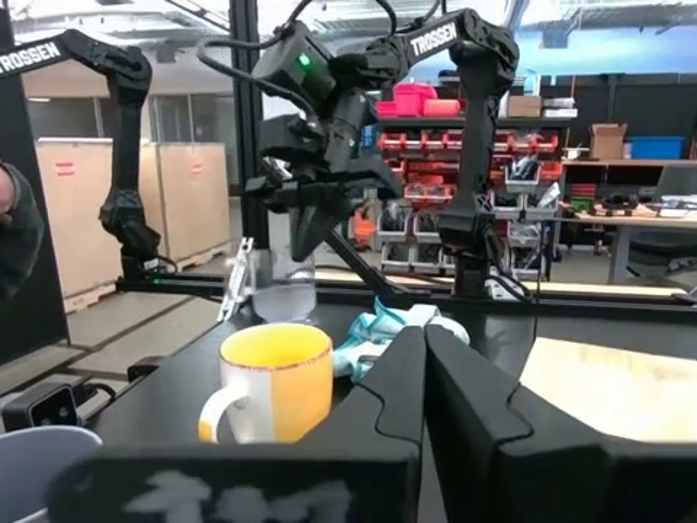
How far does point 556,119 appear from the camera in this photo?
6.686ft

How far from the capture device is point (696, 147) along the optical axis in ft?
11.253

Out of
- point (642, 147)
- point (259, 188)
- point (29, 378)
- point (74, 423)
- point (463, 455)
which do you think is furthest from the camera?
point (642, 147)

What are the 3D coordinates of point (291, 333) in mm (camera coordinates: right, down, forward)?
(-48, 61, 405)

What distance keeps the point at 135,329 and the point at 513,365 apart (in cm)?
265.9

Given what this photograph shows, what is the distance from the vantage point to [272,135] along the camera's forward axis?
18.48 inches

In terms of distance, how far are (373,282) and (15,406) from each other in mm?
477

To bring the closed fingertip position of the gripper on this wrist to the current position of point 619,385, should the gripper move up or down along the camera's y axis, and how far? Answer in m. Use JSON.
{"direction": "down", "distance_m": 0.106}

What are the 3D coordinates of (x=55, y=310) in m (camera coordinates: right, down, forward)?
(-1.526, 0.255, 2.534)

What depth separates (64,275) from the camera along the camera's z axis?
2.920 m

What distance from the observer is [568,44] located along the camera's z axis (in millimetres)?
4302

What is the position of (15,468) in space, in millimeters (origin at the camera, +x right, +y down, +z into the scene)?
(-188, 117, 274)

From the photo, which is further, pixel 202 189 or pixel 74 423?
pixel 202 189

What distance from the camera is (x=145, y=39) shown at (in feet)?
15.452

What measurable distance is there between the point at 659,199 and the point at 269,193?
8.256 ft

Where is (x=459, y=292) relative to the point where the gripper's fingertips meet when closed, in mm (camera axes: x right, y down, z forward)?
(161, 31, 635)

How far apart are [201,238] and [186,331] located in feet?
4.317

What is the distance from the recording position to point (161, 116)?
4.808 meters

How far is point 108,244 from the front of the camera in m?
3.198

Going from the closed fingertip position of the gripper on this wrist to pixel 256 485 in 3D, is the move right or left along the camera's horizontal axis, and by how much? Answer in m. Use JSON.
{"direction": "left", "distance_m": 0.024}

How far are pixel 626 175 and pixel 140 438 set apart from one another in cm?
386.1

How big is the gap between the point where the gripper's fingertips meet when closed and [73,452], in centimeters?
25.9

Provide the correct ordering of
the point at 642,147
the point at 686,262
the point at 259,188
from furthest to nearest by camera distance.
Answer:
the point at 642,147 → the point at 686,262 → the point at 259,188

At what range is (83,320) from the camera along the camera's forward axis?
2913 mm

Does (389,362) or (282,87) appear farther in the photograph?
(282,87)

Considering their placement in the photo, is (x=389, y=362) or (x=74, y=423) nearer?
(x=389, y=362)

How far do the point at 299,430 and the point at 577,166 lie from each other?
11.962 ft
